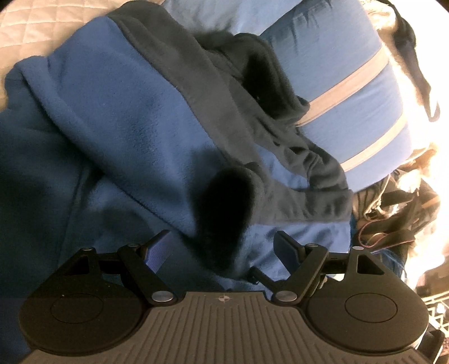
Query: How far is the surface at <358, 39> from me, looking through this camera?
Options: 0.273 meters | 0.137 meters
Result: 0.273 meters
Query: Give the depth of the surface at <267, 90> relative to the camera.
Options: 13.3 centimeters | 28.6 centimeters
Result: 28.6 centimeters
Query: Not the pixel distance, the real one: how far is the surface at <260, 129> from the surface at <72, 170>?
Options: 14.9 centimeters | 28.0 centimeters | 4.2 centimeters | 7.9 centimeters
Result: 28.0 centimeters
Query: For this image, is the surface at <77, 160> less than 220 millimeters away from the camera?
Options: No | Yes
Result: Yes
